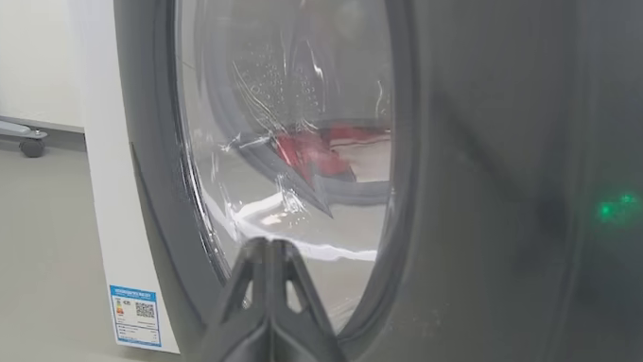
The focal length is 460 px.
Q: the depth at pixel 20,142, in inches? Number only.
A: 42.0
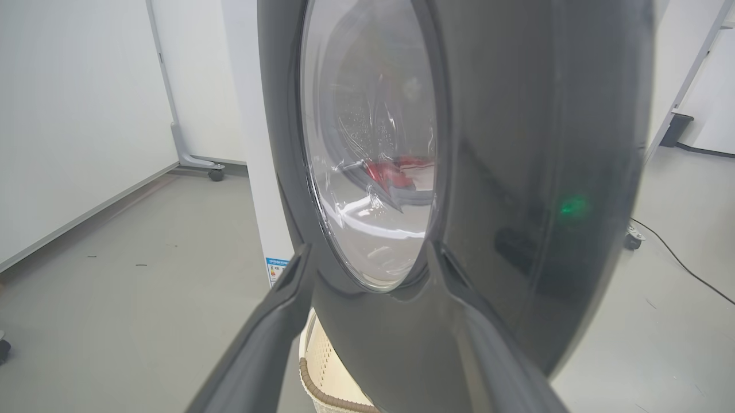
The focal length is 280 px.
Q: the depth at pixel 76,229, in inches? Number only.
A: 30.8
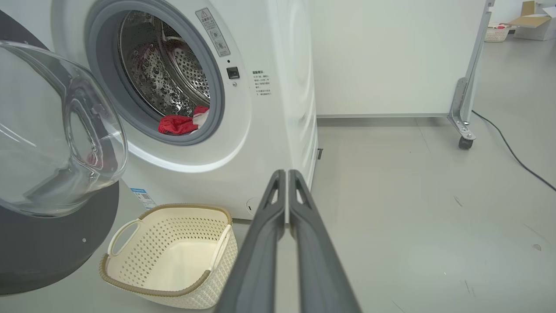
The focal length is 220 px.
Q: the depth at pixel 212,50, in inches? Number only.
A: 14.3
